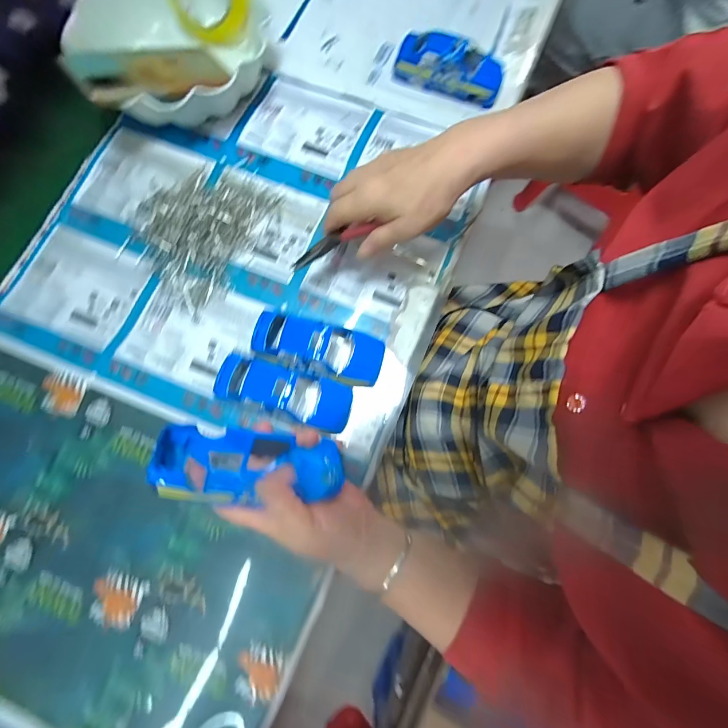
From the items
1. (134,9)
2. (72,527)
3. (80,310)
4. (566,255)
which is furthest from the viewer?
(566,255)

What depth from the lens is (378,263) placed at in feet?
1.229

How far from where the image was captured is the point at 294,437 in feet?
0.934

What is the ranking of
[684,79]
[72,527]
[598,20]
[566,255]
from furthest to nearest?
[566,255], [598,20], [72,527], [684,79]

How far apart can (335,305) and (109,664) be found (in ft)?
1.232

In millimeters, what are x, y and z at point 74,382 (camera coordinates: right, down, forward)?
(-289, 18, 348)

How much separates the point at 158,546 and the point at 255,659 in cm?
12.9

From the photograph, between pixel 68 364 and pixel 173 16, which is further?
pixel 173 16

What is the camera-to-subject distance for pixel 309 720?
95.6cm

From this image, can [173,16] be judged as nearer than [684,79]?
No

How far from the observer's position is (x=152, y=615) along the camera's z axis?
12.05 inches

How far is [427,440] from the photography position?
1.363 ft

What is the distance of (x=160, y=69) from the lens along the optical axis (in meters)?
0.383

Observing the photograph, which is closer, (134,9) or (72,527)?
(72,527)

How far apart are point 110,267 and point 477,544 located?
0.511 meters

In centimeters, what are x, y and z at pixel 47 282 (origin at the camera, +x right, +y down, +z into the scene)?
(-34.6, -8.9, 38.1)

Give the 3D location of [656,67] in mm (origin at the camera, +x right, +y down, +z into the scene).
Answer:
(203, -206, 242)

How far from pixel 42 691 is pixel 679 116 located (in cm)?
64.9

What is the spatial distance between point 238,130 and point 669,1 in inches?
32.83

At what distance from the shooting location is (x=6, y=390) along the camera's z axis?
35.5 cm

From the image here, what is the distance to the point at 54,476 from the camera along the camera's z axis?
333mm

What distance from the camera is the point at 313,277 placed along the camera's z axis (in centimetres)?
37.5

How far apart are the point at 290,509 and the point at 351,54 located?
52.8 centimetres
